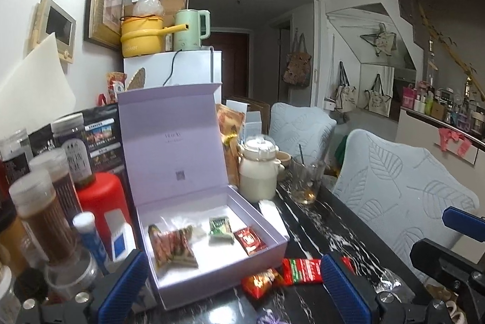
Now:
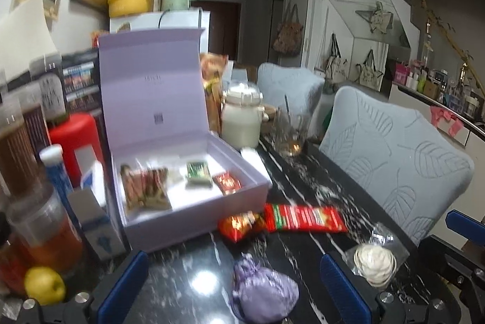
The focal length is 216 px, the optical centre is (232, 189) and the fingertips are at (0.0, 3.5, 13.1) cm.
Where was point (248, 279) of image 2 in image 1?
out of view
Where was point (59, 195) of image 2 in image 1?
[96, 260]
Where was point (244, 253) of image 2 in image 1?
[265, 308]
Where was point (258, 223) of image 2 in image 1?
[277, 280]
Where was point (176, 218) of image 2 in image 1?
[204, 278]
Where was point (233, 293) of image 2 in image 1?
out of view
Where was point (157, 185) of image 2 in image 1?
[184, 245]
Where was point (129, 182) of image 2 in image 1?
[158, 242]
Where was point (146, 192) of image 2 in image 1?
[173, 252]
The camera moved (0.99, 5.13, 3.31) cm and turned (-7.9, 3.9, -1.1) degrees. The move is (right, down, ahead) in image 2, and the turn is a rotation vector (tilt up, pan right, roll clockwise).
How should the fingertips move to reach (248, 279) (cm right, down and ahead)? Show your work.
Same point in image 1: out of view, so can't triangulate
Estimated depth ≈ 21.7 cm
Right of the camera ≈ 1.8 cm
Down from the camera ≈ 9.6 cm
Offset = (right, down, depth) − fingertips = (1.8, 9.6, 21.7) − (0.0, 3.5, 13.1) = (1.8, 6.1, 8.6) cm
Between the fingers? no
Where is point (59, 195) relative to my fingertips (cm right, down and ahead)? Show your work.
Same point in image 1: (96, 260)
Lens distortion: too large to triangulate
Estimated depth ≈ 21.4 cm
Right of the camera ≈ -22.3 cm
Down from the camera ≈ 0.8 cm
Offset = (right, down, depth) − fingertips = (-22.3, 0.8, 21.4) − (0.0, 3.5, 13.1) = (-22.3, -2.7, 8.3) cm
Between the fingers? no
